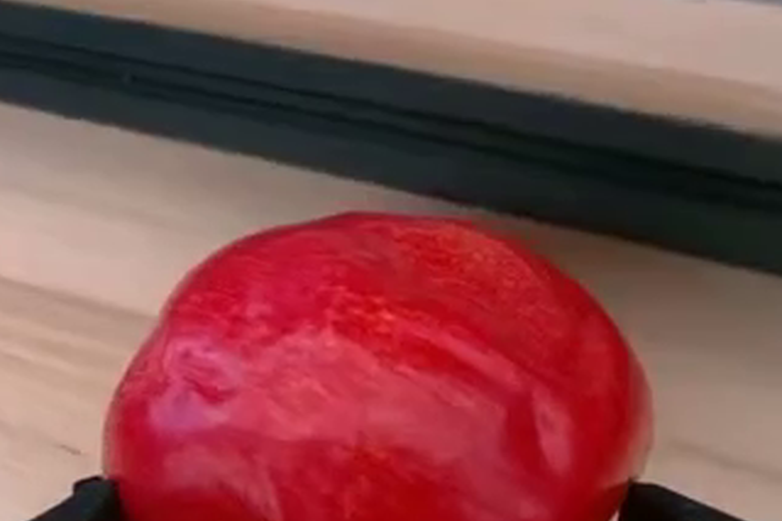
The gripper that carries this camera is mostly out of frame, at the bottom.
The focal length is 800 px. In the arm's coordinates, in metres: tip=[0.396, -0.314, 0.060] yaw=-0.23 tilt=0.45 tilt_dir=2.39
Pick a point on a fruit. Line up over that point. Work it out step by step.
Fruit: at (377, 434)
Spot straight below the gripper: (384, 513)
Offset right in the picture ≈ 0.005 m
Offset up in the picture ≈ 0.015 m
Picture right, in the arm's axes = (cos(yaw), sin(yaw)) = (cos(-0.23), sin(-0.23)) = (0.974, -0.228)
Picture up, in the arm's axes = (-sin(yaw), cos(yaw)) = (0.228, 0.974)
Move = offset right * picture right + offset up * picture up = 0.005 * (0.974, -0.228) + 0.015 * (0.228, 0.974) = (0.008, 0.013) m
Target = tip + move = (0.396, -0.314) + (0.008, 0.013) = (0.404, -0.301) m
Distance to move = sqrt(0.008^2 + 0.013^2) = 0.015 m
Lined up before moving (within 0.02 m)? 0.015 < 0.02, so yes
